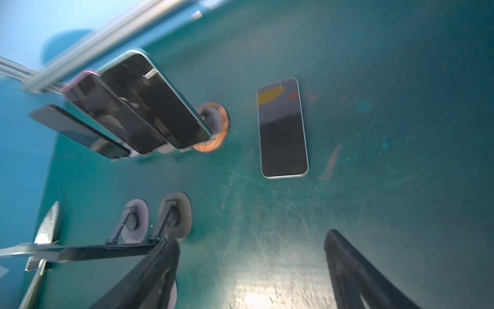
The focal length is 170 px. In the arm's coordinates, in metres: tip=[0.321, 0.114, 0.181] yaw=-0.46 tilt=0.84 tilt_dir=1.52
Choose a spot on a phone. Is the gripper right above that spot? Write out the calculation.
Phone: at (282, 133)
Spot straight below the gripper: (296, 213)
Offset right in the picture ≈ -0.011 m
Offset up in the picture ≈ 0.111 m
Picture right, in the arm's axes = (cos(yaw), sin(yaw)) = (cos(-0.46), sin(-0.46)) = (0.896, -0.444)
Picture up, in the arm's axes = (-sin(yaw), cos(yaw)) = (0.444, 0.896)
Move = offset right * picture right + offset up * picture up = -0.011 * (0.896, -0.444) + 0.111 * (0.444, 0.896) = (0.039, 0.104) m
Goal = tip + move = (0.321, 0.114) + (0.039, 0.104) = (0.360, 0.218) m
Length of the move = sqrt(0.039^2 + 0.104^2) = 0.111 m
Lined up (within 0.02 m)? 0.111 >= 0.02, so no
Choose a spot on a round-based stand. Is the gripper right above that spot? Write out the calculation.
Round-based stand: at (213, 114)
Spot straight below the gripper: (296, 213)
Offset right in the picture ≈ -0.137 m
Offset up in the picture ≈ 0.162 m
Picture right, in the arm's axes = (cos(yaw), sin(yaw)) = (cos(-0.46), sin(-0.46)) = (0.896, -0.444)
Picture up, in the arm's axes = (-sin(yaw), cos(yaw)) = (0.444, 0.896)
Move = offset right * picture right + offset up * picture up = -0.137 * (0.896, -0.444) + 0.162 * (0.444, 0.896) = (-0.051, 0.206) m
Goal = tip + move = (0.321, 0.114) + (-0.051, 0.206) = (0.270, 0.320) m
Length of the move = sqrt((-0.051)^2 + 0.206^2) = 0.212 m
Lined up (within 0.02 m)? 0.212 >= 0.02, so no
